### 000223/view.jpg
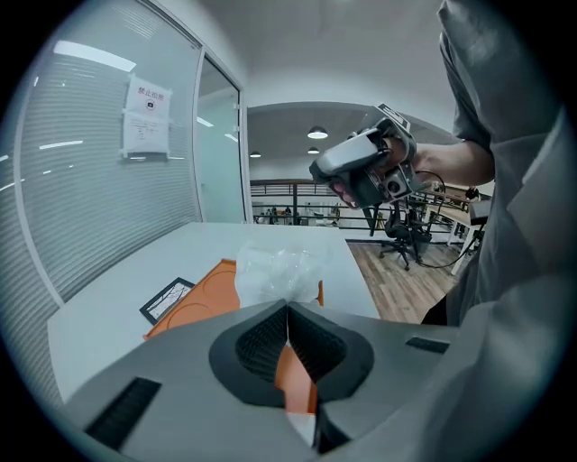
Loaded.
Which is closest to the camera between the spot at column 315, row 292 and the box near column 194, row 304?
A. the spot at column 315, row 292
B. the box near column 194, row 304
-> A.
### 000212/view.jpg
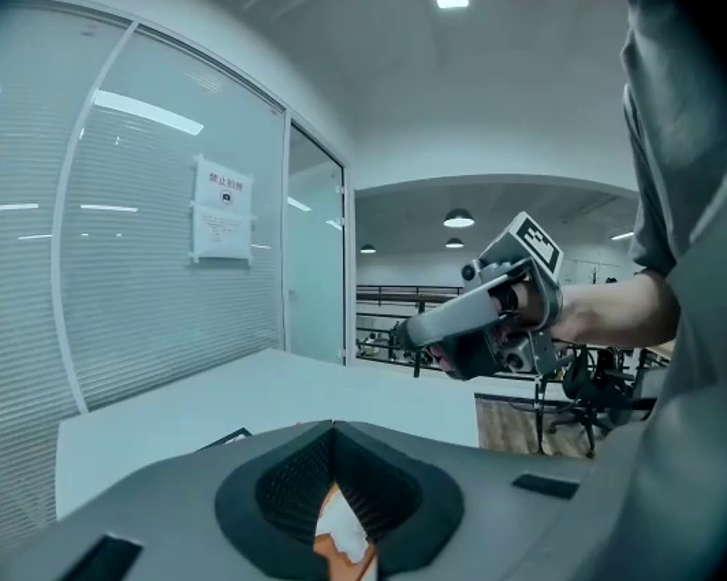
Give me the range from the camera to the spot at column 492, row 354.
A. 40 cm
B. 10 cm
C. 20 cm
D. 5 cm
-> C.
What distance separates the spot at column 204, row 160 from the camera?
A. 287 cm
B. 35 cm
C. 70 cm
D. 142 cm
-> C.
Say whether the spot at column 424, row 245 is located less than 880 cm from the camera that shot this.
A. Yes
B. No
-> A.
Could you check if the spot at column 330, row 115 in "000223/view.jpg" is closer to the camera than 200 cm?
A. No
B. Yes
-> A.
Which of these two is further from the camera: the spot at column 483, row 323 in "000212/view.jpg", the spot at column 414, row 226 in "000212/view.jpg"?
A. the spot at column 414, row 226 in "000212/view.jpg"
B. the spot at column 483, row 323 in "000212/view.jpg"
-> A.
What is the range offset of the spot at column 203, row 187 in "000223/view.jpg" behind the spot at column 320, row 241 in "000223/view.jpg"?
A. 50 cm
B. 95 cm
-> A.
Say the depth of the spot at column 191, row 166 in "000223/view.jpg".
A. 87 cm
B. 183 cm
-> A.
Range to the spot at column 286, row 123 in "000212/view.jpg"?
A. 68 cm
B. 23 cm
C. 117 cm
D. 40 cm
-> C.
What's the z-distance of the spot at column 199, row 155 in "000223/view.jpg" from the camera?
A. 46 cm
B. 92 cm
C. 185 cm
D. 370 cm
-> B.
